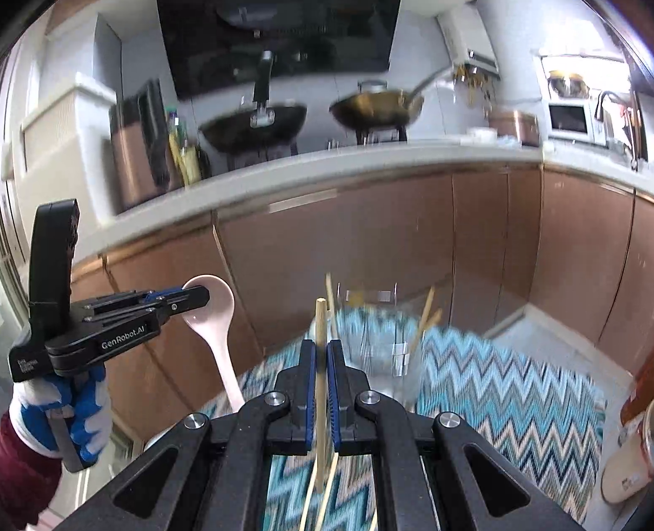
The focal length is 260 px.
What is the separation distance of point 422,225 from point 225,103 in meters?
0.850

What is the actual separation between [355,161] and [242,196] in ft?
0.747

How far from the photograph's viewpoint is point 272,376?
0.425 meters

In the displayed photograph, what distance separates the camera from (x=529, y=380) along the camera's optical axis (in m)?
0.291

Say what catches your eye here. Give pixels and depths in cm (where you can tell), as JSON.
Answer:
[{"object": "spoon", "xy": [215, 322], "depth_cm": 20.7}, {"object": "blue zigzag cloth", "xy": [513, 393], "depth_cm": 28.3}, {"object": "paper cup", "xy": [635, 456]}, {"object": "wooden chopstick", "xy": [321, 351], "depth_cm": 11.6}, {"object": "clear utensil holder", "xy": [383, 347]}]

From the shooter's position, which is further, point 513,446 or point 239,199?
point 239,199

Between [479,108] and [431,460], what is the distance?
1762 millimetres

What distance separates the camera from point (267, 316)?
54.2cm

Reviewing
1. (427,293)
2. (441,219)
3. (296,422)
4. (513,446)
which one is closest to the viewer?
(296,422)

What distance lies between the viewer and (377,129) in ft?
2.436

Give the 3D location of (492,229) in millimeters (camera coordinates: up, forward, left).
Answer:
(122, 701, -531)

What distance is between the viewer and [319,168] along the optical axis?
465 millimetres

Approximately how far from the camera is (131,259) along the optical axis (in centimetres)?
40.0

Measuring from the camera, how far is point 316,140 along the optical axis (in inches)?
39.03

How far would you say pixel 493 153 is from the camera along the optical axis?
1.950 feet

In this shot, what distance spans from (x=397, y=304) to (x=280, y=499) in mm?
534

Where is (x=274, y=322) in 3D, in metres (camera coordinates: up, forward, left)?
(-0.124, 0.552, 0.115)

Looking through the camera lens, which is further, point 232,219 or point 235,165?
point 235,165
